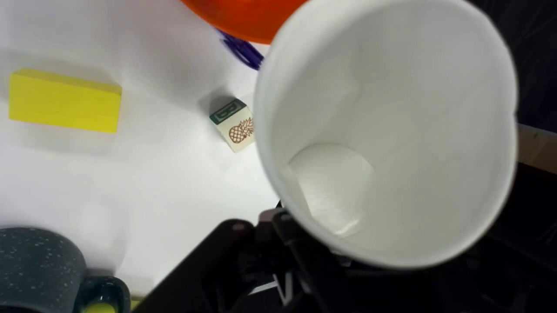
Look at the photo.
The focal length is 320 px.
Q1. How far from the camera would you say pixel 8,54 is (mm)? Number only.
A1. 206

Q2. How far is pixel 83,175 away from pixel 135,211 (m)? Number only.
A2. 0.052

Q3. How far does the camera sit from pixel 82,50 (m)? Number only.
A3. 0.221

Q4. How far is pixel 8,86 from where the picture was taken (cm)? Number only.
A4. 21.2

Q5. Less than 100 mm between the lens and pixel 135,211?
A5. no

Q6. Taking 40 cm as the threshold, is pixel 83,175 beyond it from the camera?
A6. no

